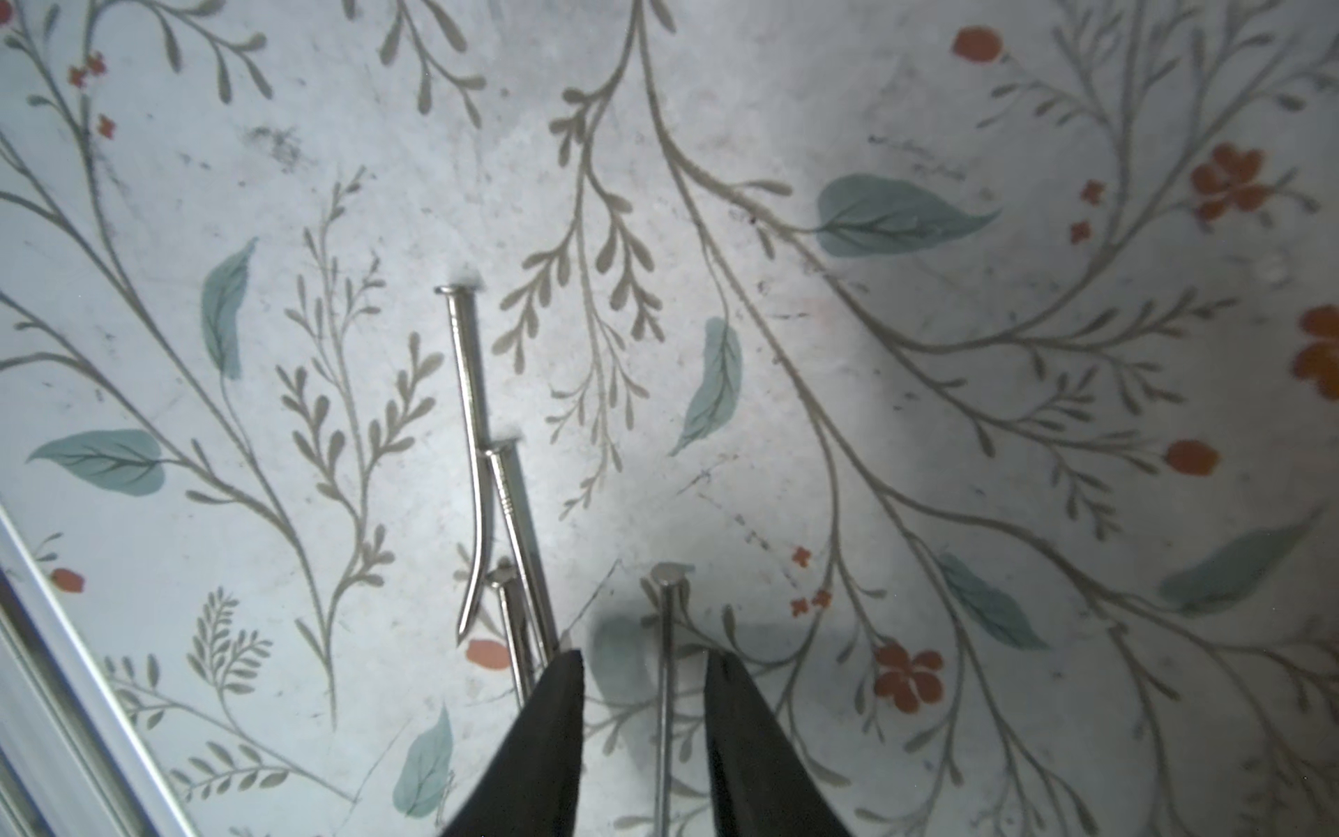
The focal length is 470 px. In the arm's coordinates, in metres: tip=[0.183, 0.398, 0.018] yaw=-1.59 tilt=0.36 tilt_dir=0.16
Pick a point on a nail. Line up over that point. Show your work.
Nail: pixel (504, 466)
Where the gripper would land: (655, 653)
Error right in the image ~ -0.032 m
Error up in the image ~ 0.039 m
Image right, in the arm's axes = (cos(yaw), sin(yaw)) = (cos(-1.59), sin(-1.59)) = (-0.019, -1.000)
Image up, in the arm's axes = (-sin(yaw), cos(yaw)) = (1.000, -0.019)
Move = error right * image right + error up * image up = -0.032 * (-0.019, -1.000) + 0.039 * (1.000, -0.019) = (0.040, 0.031) m
Target = tip + move = (0.183, 0.398) + (0.040, 0.031) = (0.223, 0.429) m
Distance to move = sqrt(0.040**2 + 0.031**2) = 0.051 m
Lined up before the move (within 0.02 m)? 0.051 >= 0.02, so no
